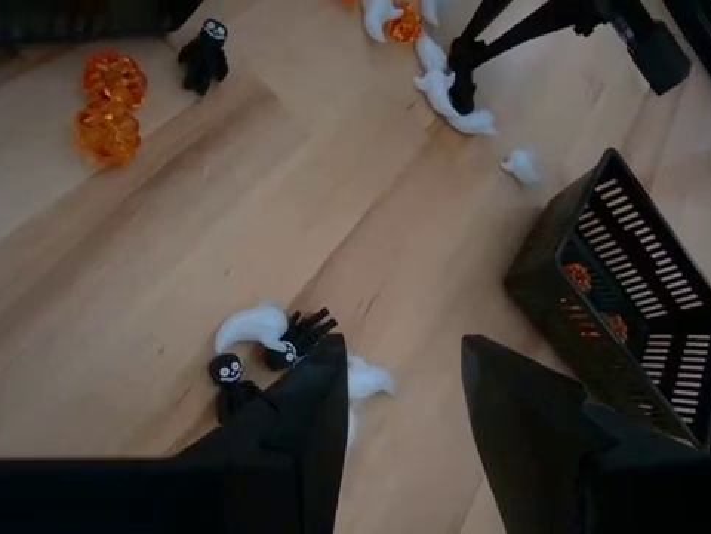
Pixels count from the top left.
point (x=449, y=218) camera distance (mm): 282
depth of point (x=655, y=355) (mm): 330
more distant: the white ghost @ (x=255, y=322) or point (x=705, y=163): point (x=705, y=163)
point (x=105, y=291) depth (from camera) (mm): 181
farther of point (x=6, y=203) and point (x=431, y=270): point (x=431, y=270)
